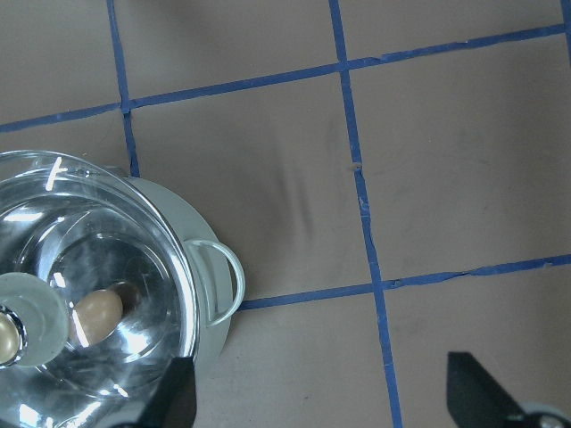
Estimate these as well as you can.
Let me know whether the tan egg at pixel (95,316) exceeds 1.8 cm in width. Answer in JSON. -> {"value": true}
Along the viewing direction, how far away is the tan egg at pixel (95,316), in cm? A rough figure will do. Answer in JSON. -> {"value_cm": 38}
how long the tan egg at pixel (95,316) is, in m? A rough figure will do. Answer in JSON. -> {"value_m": 0.06}
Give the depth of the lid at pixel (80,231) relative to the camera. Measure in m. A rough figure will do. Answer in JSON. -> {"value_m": 0.41}
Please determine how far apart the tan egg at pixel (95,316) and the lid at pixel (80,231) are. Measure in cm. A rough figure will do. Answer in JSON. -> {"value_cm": 9}
